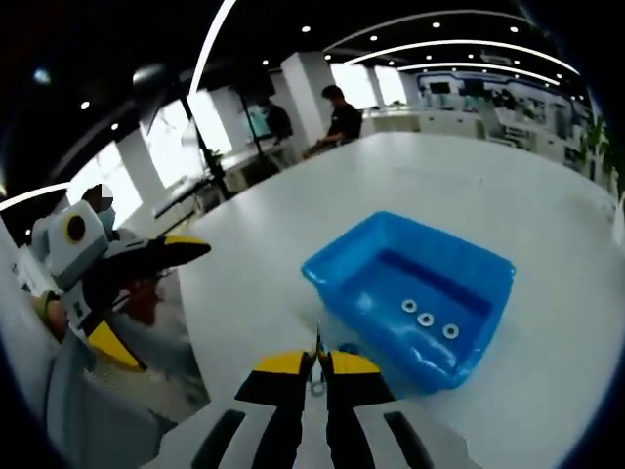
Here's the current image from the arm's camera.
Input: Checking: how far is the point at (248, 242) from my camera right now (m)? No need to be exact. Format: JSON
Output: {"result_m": 0.4}
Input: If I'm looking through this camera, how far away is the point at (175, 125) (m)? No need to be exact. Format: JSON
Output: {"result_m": 2.6}
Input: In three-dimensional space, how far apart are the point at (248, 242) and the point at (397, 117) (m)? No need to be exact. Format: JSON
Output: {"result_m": 3.1}
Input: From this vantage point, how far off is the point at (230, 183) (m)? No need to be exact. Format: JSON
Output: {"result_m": 2.6}
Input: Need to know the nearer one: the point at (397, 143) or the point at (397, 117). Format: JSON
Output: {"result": "point at (397, 143)"}
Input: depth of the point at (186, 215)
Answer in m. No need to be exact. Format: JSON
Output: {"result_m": 3.4}
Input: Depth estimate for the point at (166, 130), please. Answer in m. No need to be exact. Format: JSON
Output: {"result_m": 2.5}
